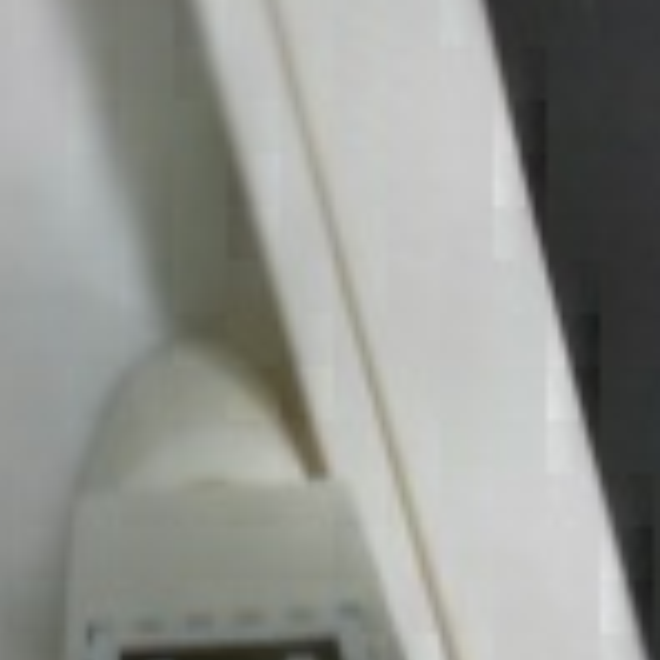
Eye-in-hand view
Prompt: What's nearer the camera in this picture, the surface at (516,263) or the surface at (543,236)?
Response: The surface at (516,263)

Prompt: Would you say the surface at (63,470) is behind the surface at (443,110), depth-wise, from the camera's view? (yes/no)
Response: Yes

